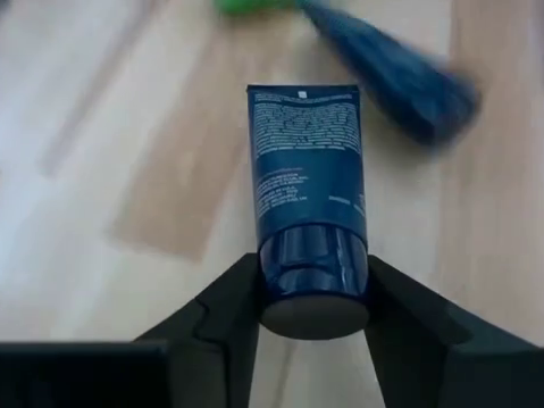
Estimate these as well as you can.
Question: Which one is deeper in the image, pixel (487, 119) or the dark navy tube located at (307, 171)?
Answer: Pixel (487, 119).

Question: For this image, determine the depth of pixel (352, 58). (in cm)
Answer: Around 15.7 centimeters.

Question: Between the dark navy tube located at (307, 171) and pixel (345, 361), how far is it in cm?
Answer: Around 6.7 centimeters.

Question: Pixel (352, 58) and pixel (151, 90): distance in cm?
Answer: Around 11.2 centimeters.

